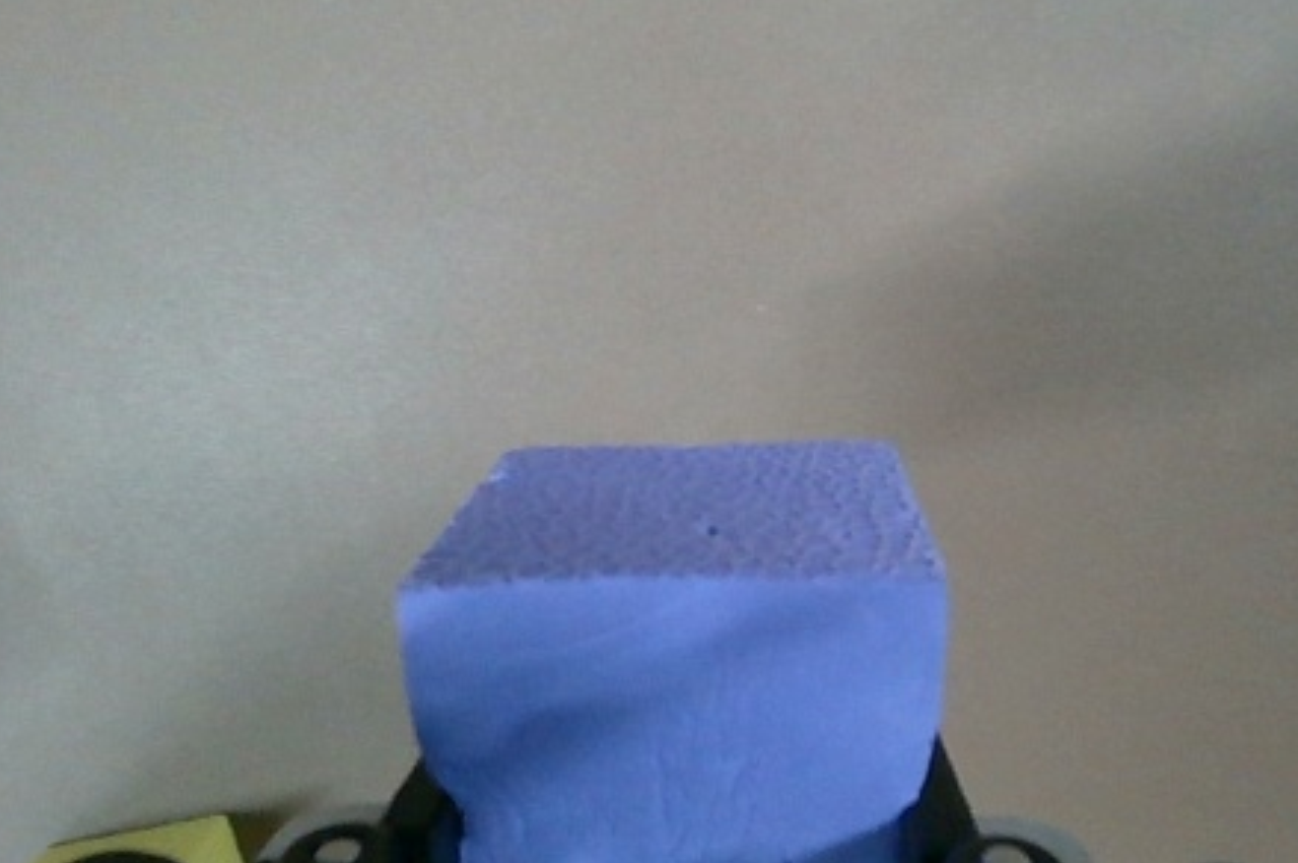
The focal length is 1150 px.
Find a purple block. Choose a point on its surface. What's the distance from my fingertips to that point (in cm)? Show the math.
Where the fingertips would meet: at (694, 791), depth ~ 16.4 cm
Purple block: at (675, 648), depth ~ 12.2 cm
Ahead = object depth - fingertip depth = 12.2 - 16.4 = -4.2 cm
Right of the fingertips ~ 0.1 cm
Down from the fingertips ~ -3.1 cm
Distance = sqrt(ahead**2 + right**2 + down**2) = sqrt((-4.2)**2 + 0.1**2 + (-3.1)**2) = 5.2 cm
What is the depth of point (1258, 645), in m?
0.335
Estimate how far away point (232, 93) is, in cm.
31.1
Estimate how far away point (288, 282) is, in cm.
32.0
